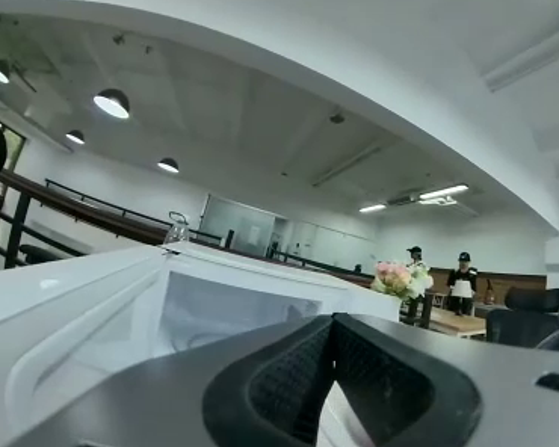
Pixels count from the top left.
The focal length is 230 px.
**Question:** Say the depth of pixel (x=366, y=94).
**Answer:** 52.2 inches.

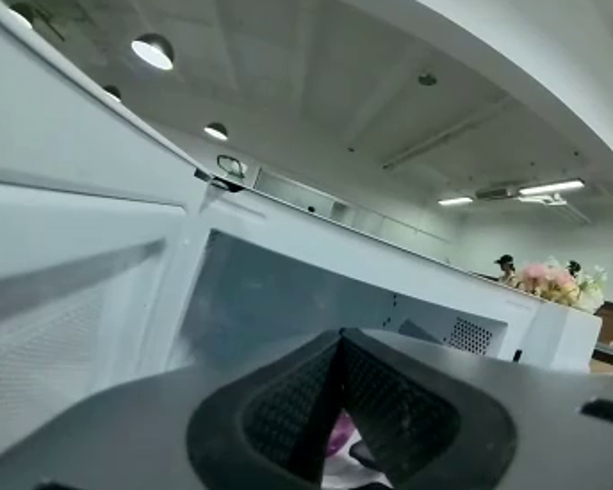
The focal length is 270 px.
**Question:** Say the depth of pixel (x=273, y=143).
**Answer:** 209.9 inches.

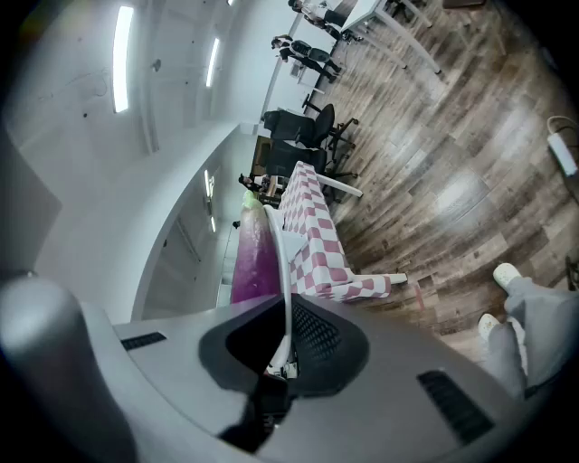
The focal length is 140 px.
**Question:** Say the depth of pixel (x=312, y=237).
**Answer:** 24.9 inches.

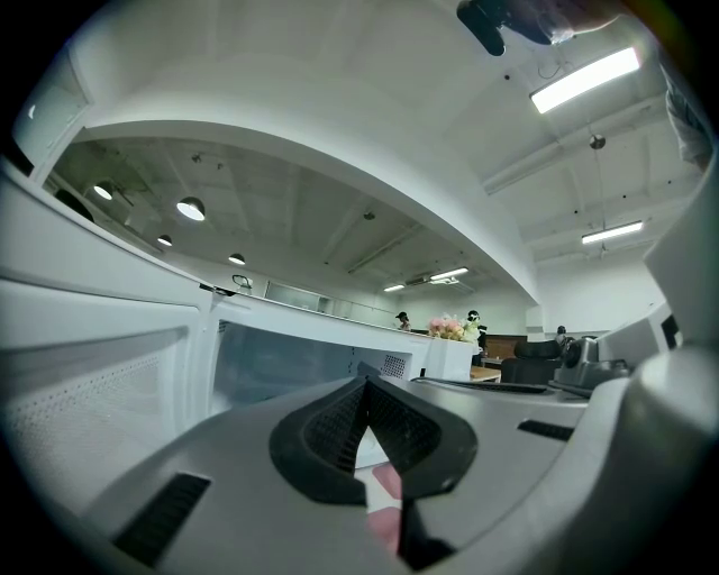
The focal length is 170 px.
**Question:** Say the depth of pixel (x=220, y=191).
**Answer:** 111.2 inches.

